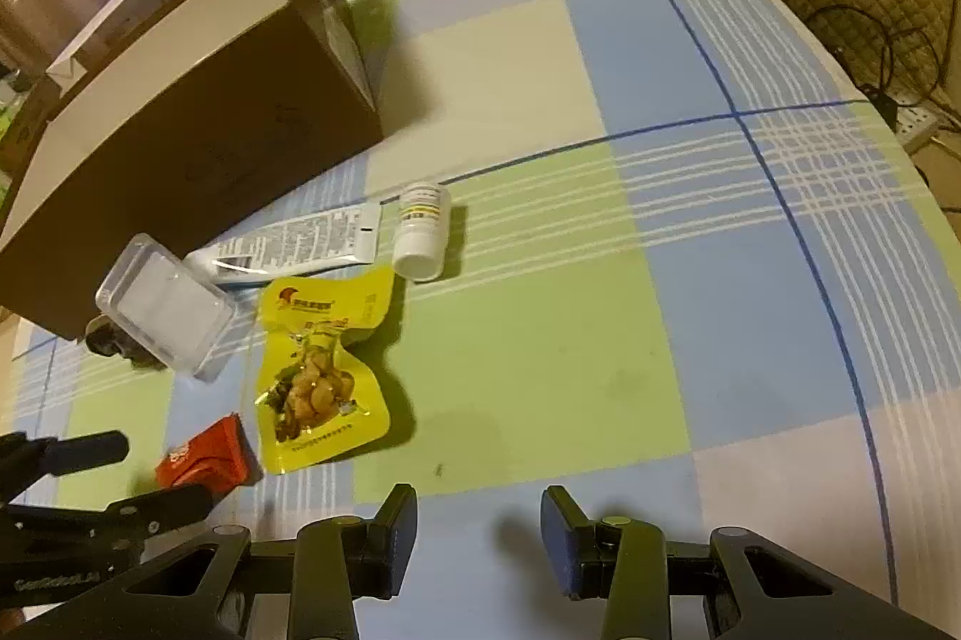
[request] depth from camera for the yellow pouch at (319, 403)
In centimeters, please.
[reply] 23.7 cm
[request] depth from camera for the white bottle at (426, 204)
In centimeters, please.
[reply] 25.5 cm
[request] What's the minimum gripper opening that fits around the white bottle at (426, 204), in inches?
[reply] 1.0 in
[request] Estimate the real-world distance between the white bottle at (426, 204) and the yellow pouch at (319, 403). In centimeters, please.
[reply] 11.0 cm
